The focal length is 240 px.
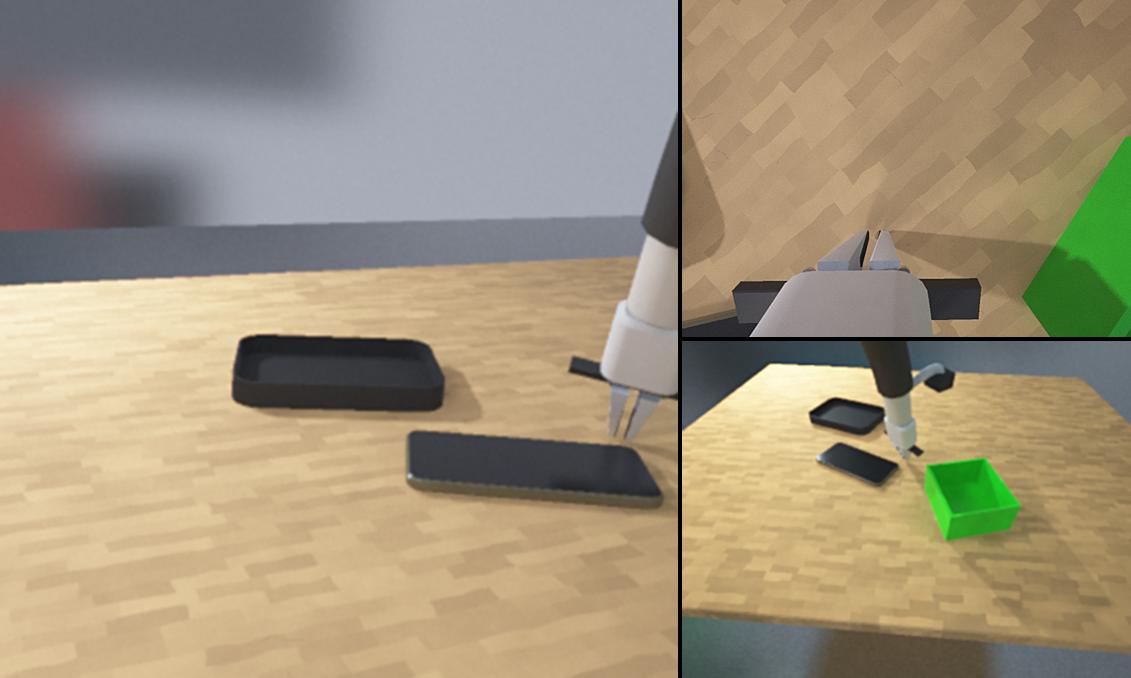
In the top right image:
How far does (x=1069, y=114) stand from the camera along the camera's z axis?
133 mm

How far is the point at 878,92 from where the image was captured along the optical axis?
0.14m

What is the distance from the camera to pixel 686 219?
0.15 m

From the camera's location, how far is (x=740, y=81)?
151 millimetres

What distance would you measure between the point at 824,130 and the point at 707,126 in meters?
0.08

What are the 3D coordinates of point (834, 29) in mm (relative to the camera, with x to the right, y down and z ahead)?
(-44, -84, 145)

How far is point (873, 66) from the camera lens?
14.3cm

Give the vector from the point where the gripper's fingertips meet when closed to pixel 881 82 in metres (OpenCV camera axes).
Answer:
(0.004, -0.090, 0.002)

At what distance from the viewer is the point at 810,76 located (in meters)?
0.15

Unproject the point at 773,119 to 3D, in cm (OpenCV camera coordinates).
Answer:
(-8.3, -3.0, 14.9)

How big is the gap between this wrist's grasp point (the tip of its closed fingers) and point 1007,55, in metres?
0.13

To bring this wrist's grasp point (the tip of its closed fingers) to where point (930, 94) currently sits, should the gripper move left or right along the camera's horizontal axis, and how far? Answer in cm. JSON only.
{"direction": "right", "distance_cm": 3.3}

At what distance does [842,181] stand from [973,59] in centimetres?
10.5

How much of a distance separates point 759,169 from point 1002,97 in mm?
153

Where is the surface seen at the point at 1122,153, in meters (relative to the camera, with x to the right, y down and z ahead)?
(0.113, -0.008, 0.125)

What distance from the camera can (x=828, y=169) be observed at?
0.15m

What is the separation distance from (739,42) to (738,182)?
0.09 meters

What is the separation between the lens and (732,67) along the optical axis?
0.496ft

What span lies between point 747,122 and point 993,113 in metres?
0.15

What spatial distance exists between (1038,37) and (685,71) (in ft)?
0.72

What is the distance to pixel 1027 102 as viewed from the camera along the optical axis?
13.5cm

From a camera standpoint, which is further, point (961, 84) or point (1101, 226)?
point (961, 84)

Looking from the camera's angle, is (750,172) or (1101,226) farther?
(750,172)
